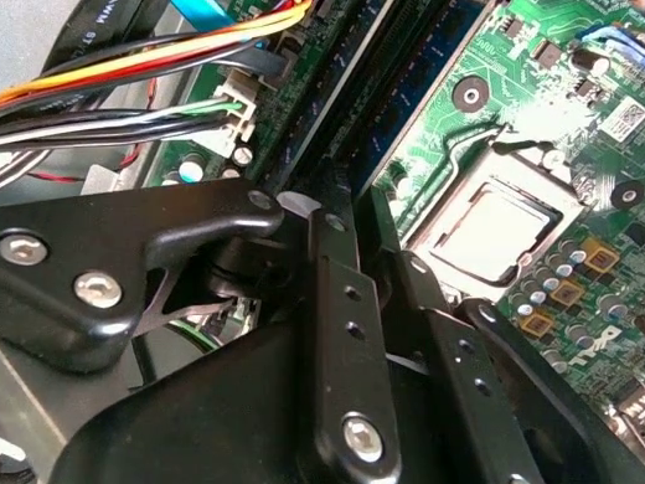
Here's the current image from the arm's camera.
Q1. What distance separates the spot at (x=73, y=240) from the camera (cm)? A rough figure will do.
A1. roughly 8 cm

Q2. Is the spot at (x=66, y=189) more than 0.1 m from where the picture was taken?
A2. yep

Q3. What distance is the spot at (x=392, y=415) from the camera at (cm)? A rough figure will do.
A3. roughly 7 cm

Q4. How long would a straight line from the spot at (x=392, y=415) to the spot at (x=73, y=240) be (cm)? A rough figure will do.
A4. roughly 6 cm

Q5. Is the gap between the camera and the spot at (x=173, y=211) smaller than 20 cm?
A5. yep

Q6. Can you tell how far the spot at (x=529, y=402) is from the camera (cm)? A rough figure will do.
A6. roughly 10 cm

